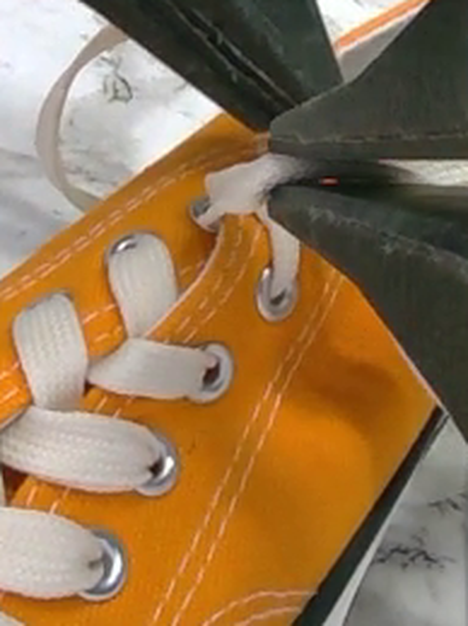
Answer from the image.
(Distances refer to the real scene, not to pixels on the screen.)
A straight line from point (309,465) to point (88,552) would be 41 millimetres long.
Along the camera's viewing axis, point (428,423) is 192 millimetres out.
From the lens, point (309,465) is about 173 millimetres away.
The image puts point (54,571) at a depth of 146 millimetres.
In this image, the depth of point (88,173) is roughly 269 millimetres.
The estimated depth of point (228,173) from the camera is 163 millimetres.
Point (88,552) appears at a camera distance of 149 millimetres.
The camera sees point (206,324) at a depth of 163 millimetres.
